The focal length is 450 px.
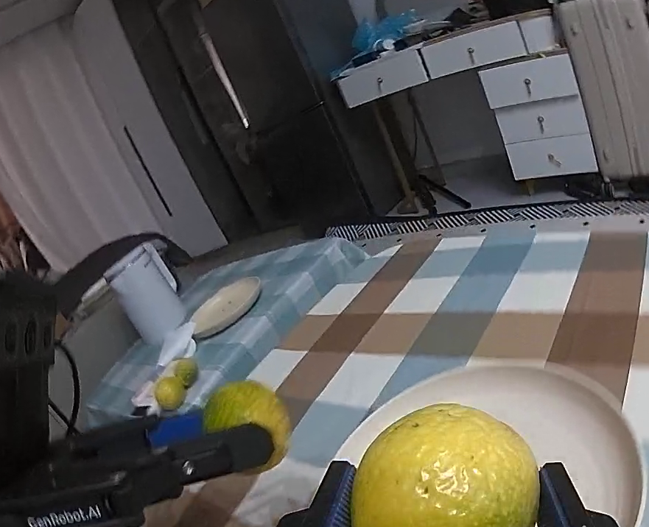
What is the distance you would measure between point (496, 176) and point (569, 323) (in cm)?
191.2

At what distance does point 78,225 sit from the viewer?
3149 millimetres

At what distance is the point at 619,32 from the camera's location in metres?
1.129

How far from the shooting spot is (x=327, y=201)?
2328 mm

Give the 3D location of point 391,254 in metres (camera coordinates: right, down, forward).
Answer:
(0.090, -0.013, 0.613)

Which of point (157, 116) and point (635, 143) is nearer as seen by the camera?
point (635, 143)

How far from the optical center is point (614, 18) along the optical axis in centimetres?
111.5

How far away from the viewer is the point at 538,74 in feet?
4.613

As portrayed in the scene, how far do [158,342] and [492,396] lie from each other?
3.298 ft

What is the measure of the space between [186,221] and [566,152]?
2711mm

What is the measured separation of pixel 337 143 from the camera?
2.076 meters

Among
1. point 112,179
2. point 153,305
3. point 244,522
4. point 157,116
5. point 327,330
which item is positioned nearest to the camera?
point 244,522

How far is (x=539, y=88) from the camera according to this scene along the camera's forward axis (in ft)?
4.700

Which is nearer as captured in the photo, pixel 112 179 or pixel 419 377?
pixel 419 377

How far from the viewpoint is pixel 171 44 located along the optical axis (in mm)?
2465

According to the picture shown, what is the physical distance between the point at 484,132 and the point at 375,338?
6.528 feet

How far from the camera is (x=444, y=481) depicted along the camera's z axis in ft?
0.280

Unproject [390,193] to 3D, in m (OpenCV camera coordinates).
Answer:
(0.316, -0.357, 2.255)

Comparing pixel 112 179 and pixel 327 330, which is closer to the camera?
pixel 327 330

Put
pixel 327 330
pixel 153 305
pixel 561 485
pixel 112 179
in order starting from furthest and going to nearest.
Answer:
pixel 112 179, pixel 153 305, pixel 327 330, pixel 561 485

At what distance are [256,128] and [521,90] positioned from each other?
53.78 inches

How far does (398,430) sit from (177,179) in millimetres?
3336

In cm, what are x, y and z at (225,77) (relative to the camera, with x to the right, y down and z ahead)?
(-58.1, -101.7, 228.9)
